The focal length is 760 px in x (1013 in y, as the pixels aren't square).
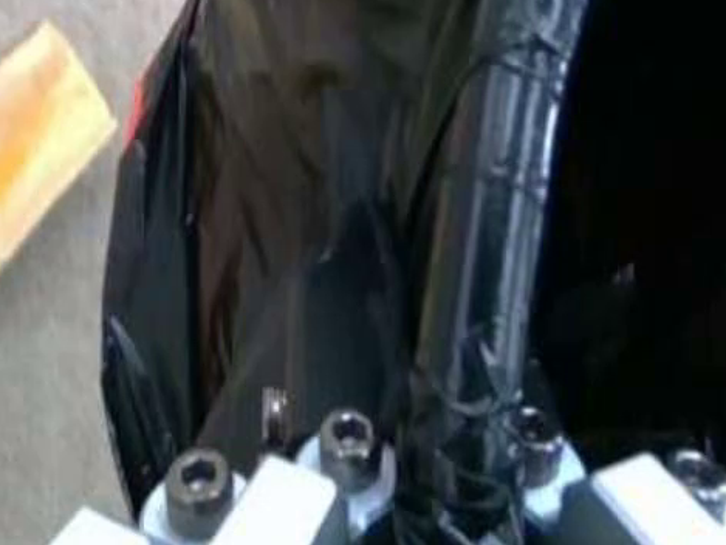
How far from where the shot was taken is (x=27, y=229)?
1.481ft

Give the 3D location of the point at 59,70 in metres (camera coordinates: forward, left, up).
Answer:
(0.490, 0.201, 0.101)

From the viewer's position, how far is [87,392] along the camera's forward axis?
50.9 cm

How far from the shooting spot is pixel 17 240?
0.445 m

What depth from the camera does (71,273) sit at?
53.0cm

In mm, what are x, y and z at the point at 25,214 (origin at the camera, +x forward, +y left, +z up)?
(453, 206, 27)

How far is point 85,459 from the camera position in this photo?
49.3 cm

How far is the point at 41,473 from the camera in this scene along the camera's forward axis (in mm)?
473

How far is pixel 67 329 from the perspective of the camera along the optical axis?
0.515m

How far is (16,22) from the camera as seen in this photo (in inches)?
22.39

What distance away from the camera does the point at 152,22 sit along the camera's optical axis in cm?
65.5

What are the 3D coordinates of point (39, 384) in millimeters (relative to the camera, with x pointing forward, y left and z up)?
(490, 213, -55)
